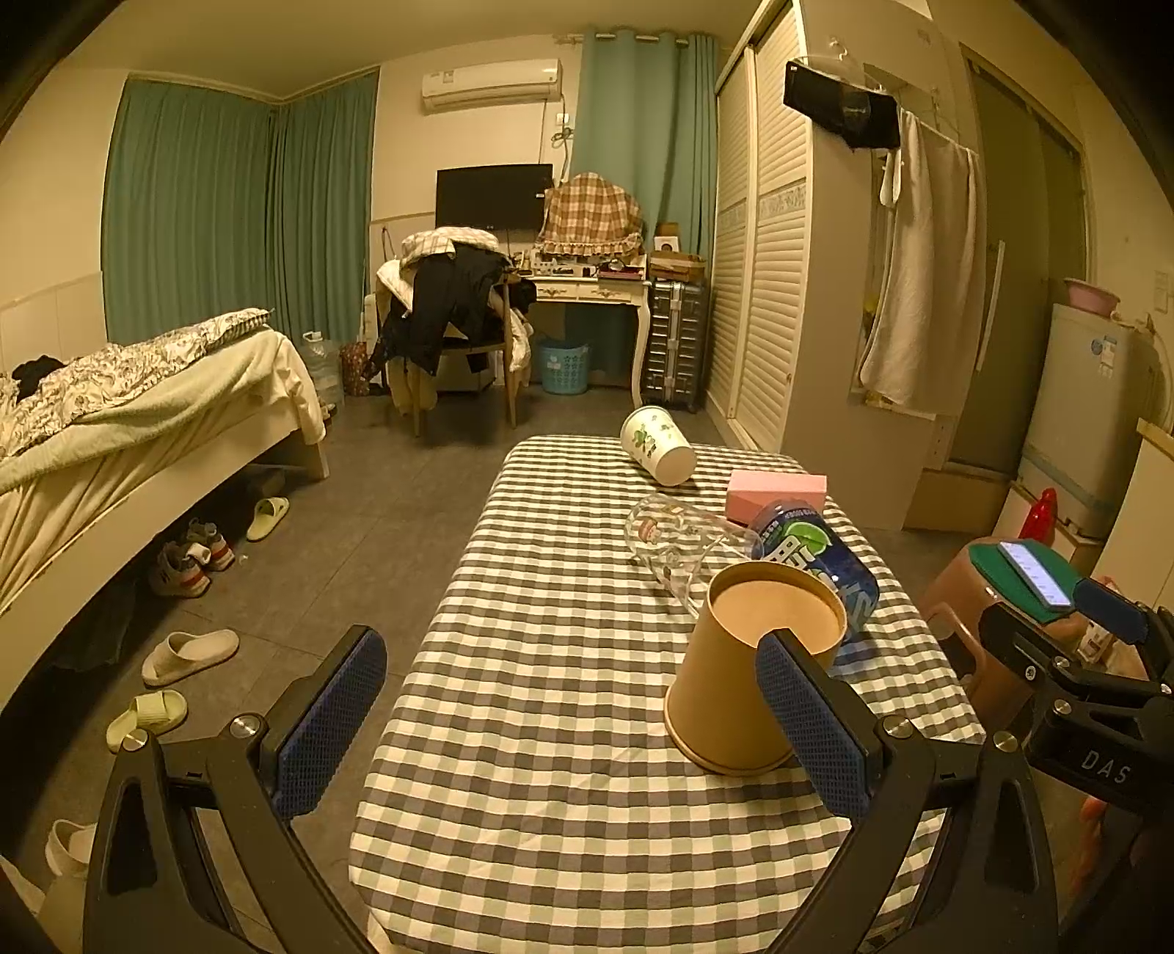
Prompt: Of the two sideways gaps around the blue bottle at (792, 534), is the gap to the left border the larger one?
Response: yes

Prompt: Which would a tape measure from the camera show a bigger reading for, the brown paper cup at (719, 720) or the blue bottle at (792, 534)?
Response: the blue bottle

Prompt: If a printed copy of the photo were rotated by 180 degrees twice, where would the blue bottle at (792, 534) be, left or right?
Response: right

